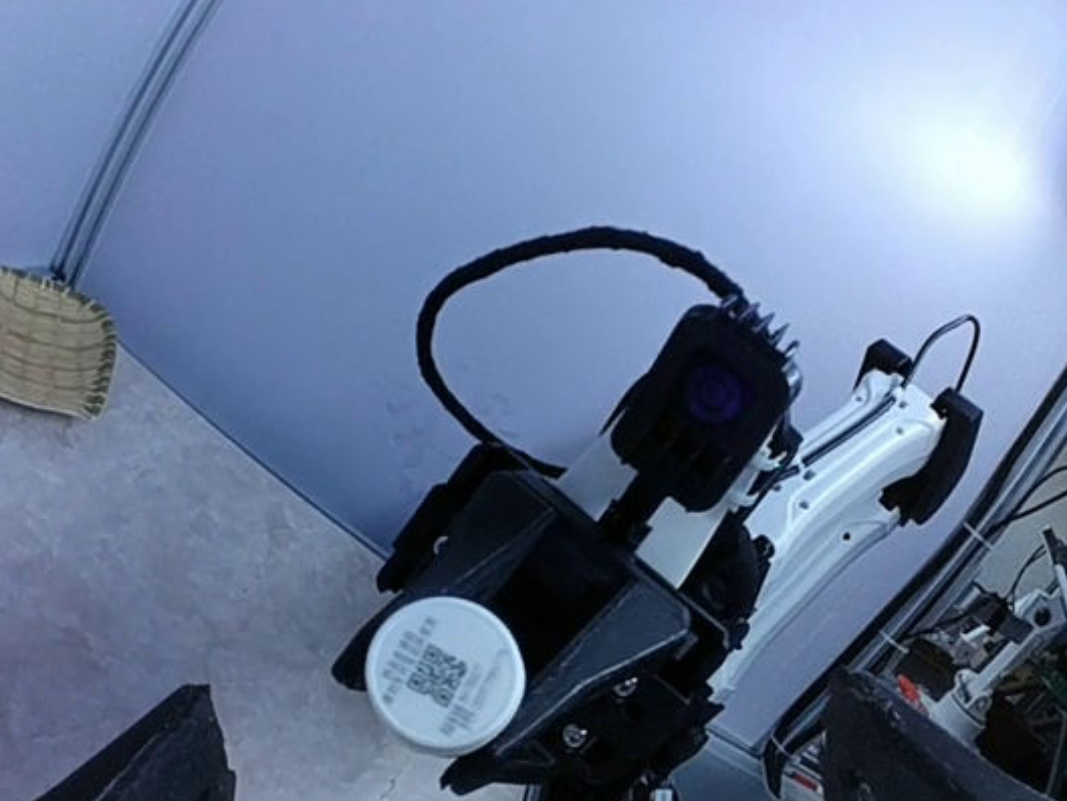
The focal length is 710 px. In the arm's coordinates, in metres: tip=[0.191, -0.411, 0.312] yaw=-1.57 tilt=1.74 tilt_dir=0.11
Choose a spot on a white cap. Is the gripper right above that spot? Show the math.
White cap: at (442, 666)
Going straight down, the gripper lands at: (485, 768)
Error right in the image ≈ -0.011 m
Error up in the image ≈ 0.013 m
Image right, in the arm's axes = (cos(yaw), sin(yaw)) = (cos(-1.57), sin(-1.57)) = (0.001, -1.000)
Image up, in the arm's axes = (-sin(yaw), cos(yaw)) = (1.000, 0.001)
Move = error right × image right + error up × image up = -0.011 × (0.001, -1.000) + 0.013 × (1.000, 0.001) = (0.013, 0.011) m
New position = tip + move = (0.191, -0.411) + (0.013, 0.011) = (0.204, -0.400) m
Distance to move = √(0.013² + 0.011²) = 0.017 m
Lined up (within 0.02 m)? 0.017 < 0.02, so yes
